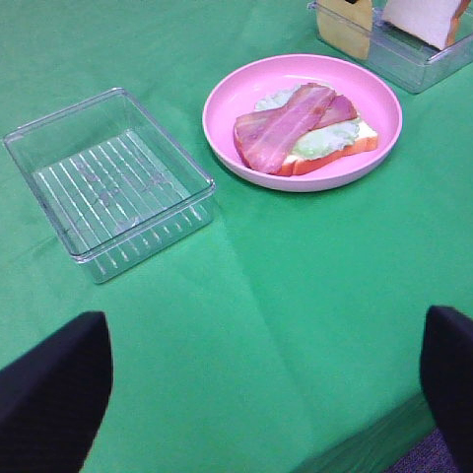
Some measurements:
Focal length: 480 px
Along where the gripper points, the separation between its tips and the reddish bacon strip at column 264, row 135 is 39 centimetres.
